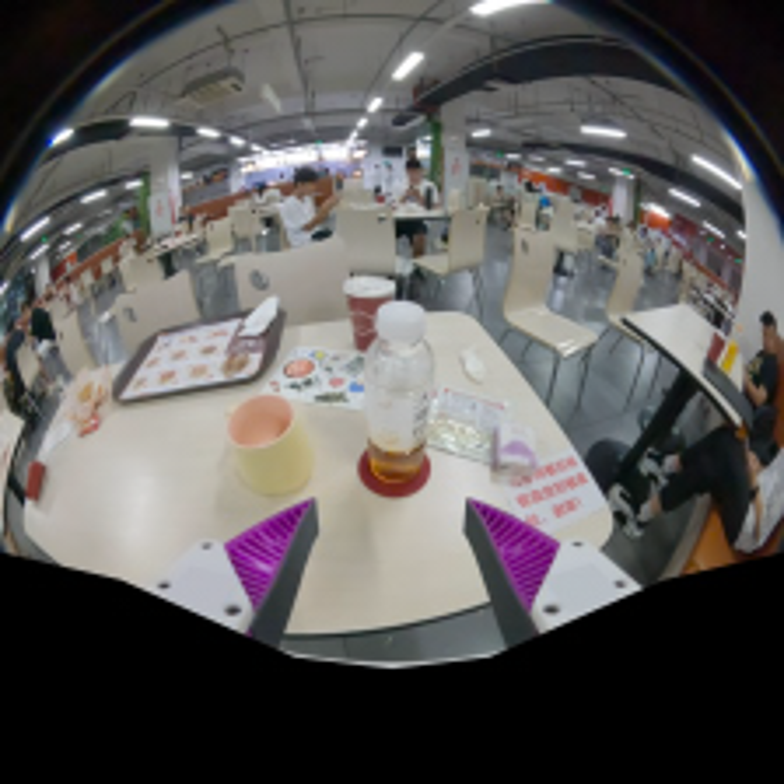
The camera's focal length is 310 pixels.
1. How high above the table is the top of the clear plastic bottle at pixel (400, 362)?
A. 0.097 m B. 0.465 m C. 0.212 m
C. 0.212 m
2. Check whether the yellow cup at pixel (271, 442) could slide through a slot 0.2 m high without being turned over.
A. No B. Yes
B. Yes
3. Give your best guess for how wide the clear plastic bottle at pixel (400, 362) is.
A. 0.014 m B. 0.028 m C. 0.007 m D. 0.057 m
D. 0.057 m
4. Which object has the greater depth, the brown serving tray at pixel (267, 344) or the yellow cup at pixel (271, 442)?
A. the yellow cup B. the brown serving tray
B. the brown serving tray
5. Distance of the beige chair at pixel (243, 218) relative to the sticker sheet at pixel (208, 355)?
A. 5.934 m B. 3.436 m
B. 3.436 m
